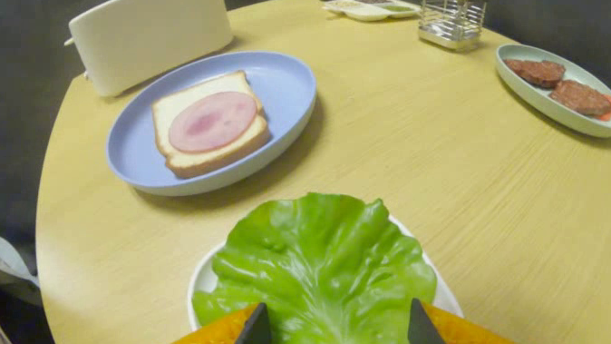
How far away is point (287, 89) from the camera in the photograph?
11.18 inches

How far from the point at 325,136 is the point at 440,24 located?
0.282m

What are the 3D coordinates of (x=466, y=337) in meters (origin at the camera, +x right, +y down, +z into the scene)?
(0.063, 0.076, 0.089)

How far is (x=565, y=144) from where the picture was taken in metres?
0.216

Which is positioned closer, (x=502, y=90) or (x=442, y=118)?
(x=442, y=118)

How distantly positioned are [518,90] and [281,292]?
0.322 metres

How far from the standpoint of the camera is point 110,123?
32.5 centimetres

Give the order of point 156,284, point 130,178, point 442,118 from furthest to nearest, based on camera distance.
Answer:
point 442,118
point 130,178
point 156,284

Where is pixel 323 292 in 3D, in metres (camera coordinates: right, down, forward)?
(0.007, 0.067, 0.133)

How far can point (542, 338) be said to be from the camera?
109mm

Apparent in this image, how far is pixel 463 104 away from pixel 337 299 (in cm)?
25.0

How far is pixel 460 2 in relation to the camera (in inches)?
11.49

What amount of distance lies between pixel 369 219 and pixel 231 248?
7.9cm

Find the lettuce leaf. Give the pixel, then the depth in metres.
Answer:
(326, 296), 0.132 metres

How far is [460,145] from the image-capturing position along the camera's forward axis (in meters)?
0.227

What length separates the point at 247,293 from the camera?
14.4 centimetres

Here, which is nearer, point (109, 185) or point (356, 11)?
point (109, 185)

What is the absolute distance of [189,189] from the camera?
0.642 feet
